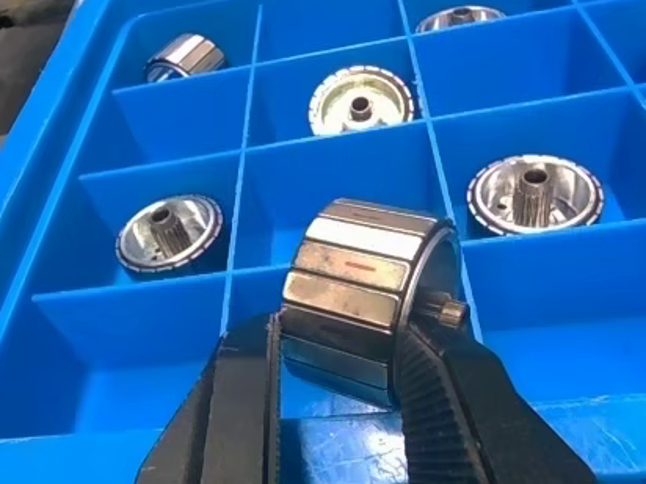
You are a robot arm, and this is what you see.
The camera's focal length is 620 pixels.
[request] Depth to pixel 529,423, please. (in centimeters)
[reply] around 7.0 cm
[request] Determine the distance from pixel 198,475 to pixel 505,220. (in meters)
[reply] around 0.123 m
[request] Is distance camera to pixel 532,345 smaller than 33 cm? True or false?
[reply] true
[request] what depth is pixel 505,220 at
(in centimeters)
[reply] around 16.6 cm
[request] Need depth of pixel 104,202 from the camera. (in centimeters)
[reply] around 18.7 cm
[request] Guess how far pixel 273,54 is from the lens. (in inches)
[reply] around 9.7 in
